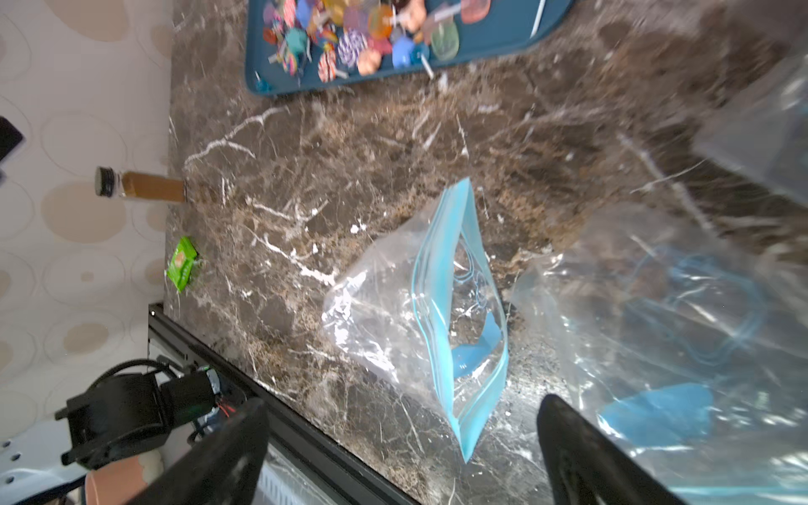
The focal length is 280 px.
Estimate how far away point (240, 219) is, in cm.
40.6
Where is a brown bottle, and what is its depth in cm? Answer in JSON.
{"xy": [130, 184], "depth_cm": 44.0}
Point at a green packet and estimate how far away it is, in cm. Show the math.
Position in the image: (183, 256)
Edge pixels: (174, 283), (189, 240)
Size in the image = √((189 - 174)² + (283 - 240)²) = 46 px
Actual size ≈ 7.7 cm
Distance = focal length × actual size / size in the image = 280 × 7.7 / 46 = 46.9 cm
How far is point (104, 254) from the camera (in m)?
0.543
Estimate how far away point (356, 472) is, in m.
0.295
